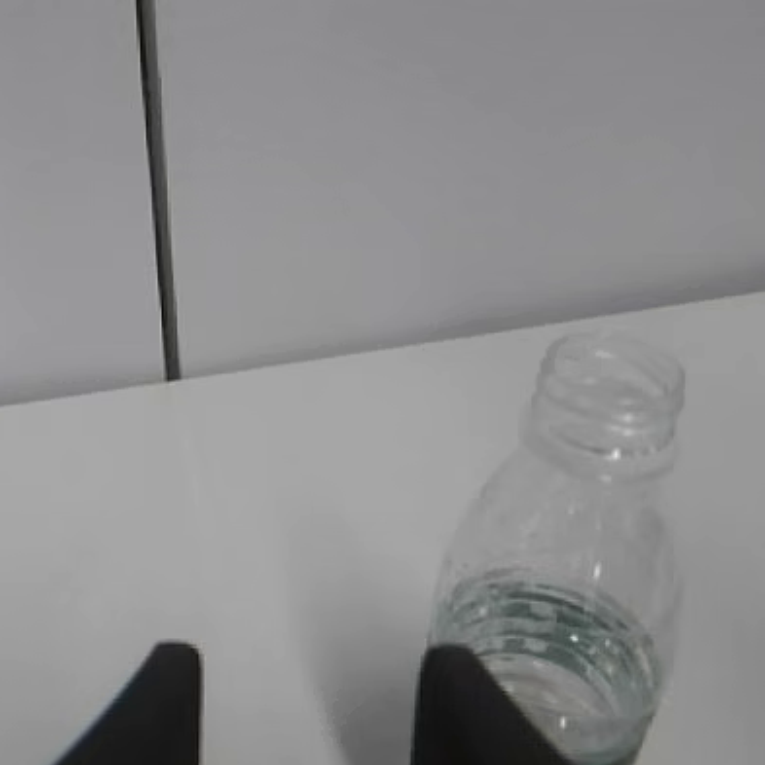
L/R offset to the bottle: 5.6 cm right
